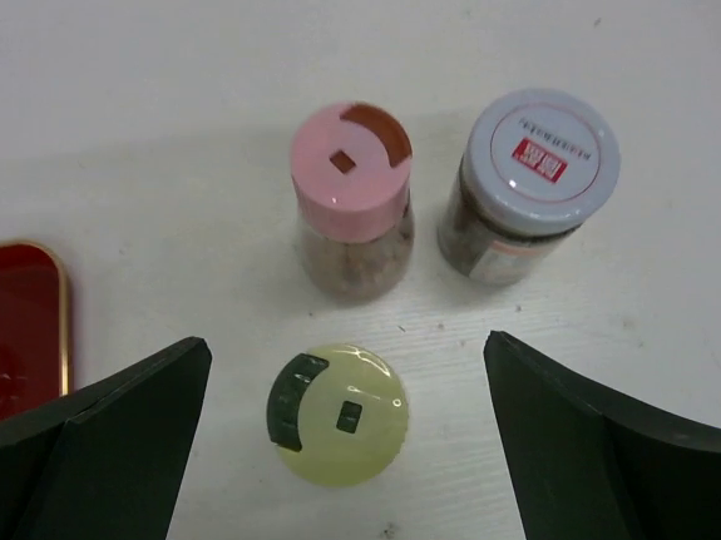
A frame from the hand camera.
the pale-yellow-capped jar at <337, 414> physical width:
2 inches
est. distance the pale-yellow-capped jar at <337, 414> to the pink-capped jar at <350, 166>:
4 inches
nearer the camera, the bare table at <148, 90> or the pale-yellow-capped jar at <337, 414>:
The pale-yellow-capped jar
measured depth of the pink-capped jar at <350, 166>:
7 inches
